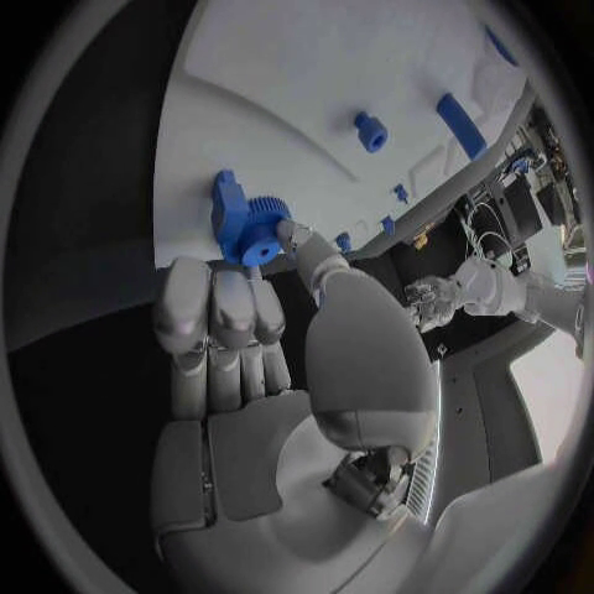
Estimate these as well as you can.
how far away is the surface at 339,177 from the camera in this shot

4.7 in

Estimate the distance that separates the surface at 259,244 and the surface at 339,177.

3.1 in

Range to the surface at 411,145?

4.0 in

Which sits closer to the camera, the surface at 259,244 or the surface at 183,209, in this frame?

the surface at 183,209

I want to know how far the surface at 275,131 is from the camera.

2.7 in

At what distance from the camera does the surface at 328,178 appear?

4.6 in

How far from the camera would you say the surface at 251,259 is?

5.0 in

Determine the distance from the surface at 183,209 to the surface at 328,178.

4.1 in

